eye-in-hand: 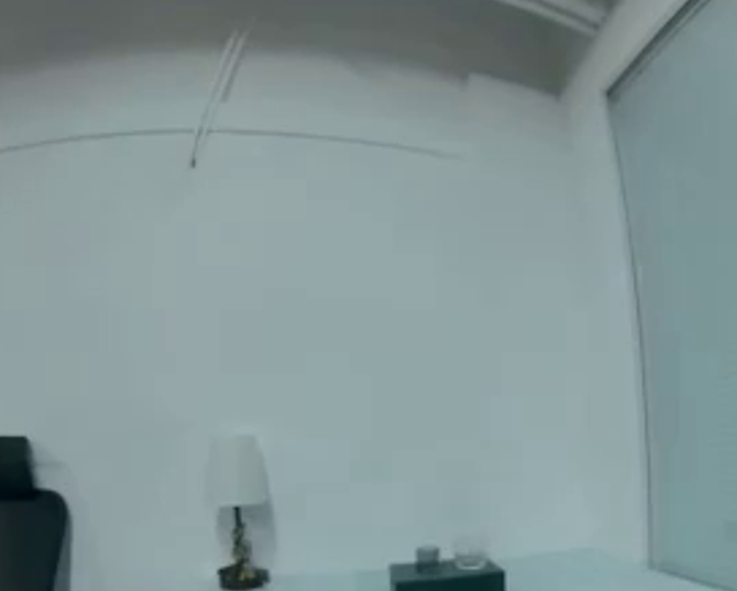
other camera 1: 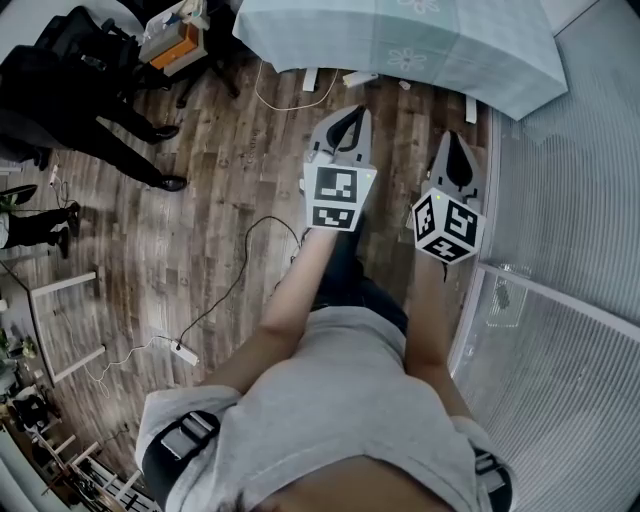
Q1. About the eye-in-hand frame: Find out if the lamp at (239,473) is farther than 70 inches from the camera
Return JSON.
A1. {"value": false}

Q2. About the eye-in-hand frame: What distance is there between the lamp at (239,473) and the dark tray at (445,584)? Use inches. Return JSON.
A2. {"value_in": 21.9}

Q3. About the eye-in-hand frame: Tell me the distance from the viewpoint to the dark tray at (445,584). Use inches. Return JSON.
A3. {"value_in": 26.5}

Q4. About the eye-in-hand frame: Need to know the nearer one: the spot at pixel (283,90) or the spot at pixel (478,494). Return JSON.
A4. {"value": "spot at pixel (478,494)"}

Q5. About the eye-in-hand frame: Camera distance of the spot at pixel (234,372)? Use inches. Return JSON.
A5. {"value_in": 45.7}

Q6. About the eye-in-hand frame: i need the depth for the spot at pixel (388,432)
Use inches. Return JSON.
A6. {"value_in": 44.3}

